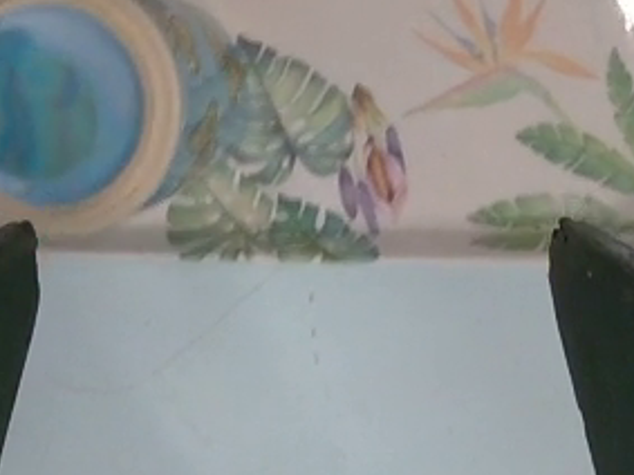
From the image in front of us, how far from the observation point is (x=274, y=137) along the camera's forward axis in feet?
1.24

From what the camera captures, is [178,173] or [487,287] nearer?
[178,173]

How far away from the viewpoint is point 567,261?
5.57 inches

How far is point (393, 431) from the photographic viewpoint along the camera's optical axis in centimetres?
39.9

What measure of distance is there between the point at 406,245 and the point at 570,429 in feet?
0.35

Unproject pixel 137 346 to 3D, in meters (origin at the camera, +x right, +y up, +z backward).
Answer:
(-0.082, -0.049, -0.406)

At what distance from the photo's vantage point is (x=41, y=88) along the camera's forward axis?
26.7 centimetres

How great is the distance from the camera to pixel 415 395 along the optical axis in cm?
39.5

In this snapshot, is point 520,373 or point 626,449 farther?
point 520,373

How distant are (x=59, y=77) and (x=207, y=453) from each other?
20.9cm

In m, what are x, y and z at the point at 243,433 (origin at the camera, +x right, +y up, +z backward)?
(-0.034, -0.088, -0.407)

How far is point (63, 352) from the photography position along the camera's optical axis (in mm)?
411

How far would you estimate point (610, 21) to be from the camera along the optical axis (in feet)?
1.17

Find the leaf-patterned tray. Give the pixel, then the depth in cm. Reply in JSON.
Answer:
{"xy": [565, 41], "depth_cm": 35.9}

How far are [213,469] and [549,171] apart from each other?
0.660 ft

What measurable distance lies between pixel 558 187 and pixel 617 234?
3.1 cm

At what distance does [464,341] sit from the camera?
0.39 m

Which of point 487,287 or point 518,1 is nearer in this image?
point 518,1
